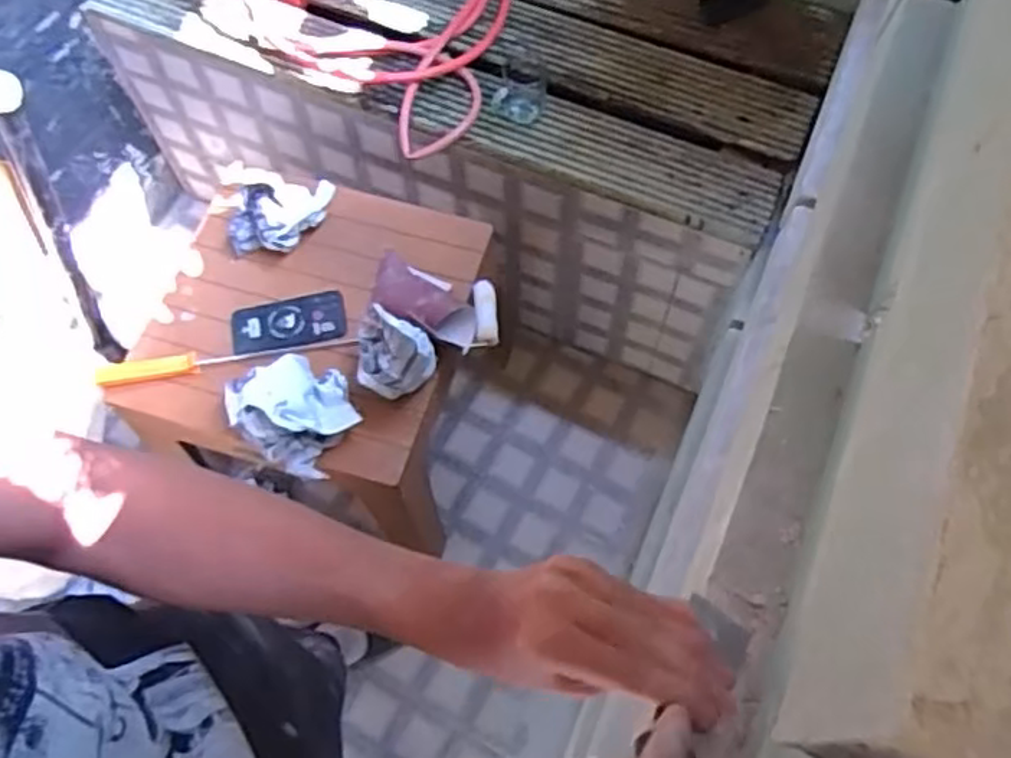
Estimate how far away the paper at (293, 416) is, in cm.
111.6
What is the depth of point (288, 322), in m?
1.219
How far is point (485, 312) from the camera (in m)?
1.223
